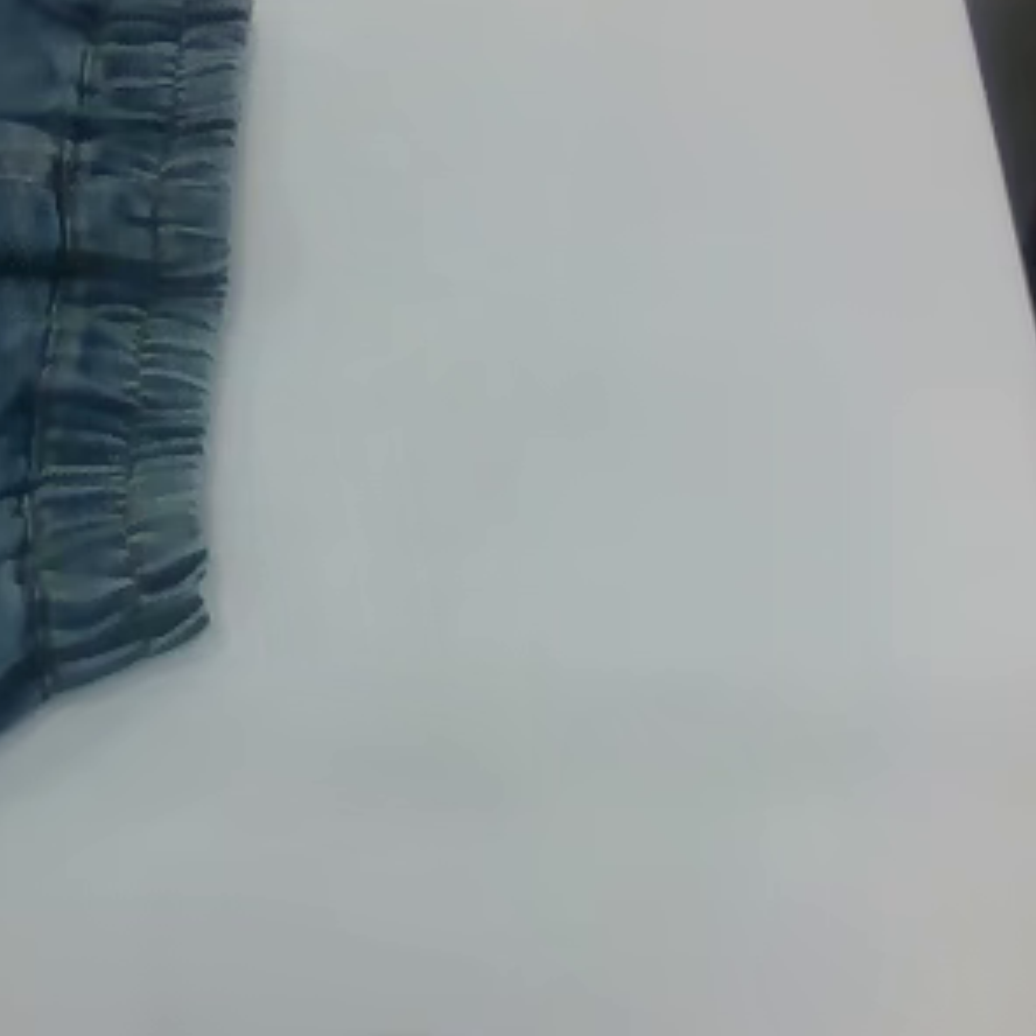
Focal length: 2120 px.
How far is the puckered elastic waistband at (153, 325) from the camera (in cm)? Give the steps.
True size ≈ 4.0 cm
Edges: (53, 319), (214, 330)
Size in the image = √((214 − 53)² + (330 − 319)²) = 161 px
Depth = focal length × true size / size in the image = 2120 × 4.0 / 161 = 52.7 cm
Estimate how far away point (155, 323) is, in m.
0.529
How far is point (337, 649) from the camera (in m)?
0.488
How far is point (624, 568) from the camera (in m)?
0.501
